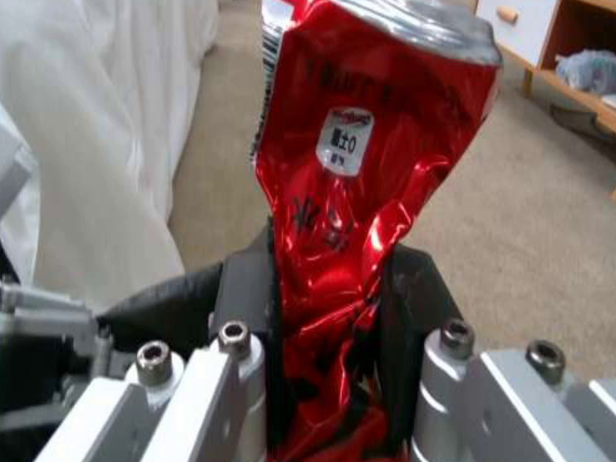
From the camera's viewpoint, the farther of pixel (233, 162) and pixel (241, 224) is pixel (233, 162).
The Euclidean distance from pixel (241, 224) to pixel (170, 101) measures 333mm.
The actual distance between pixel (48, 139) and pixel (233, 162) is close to 739mm.
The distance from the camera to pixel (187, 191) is 1043mm.
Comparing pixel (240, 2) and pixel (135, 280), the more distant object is pixel (240, 2).
